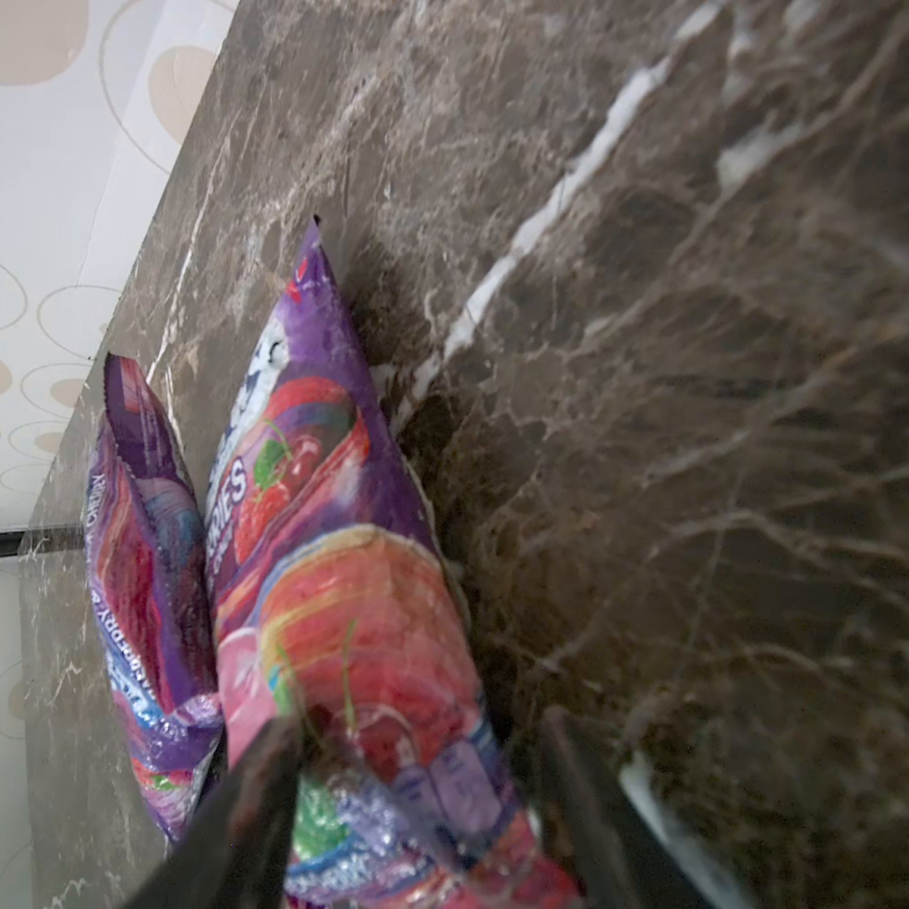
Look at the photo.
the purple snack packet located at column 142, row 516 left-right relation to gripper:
Left.
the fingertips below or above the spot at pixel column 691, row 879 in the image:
Above.
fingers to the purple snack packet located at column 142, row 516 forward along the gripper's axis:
7.2 cm.
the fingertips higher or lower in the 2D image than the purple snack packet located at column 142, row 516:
Lower.
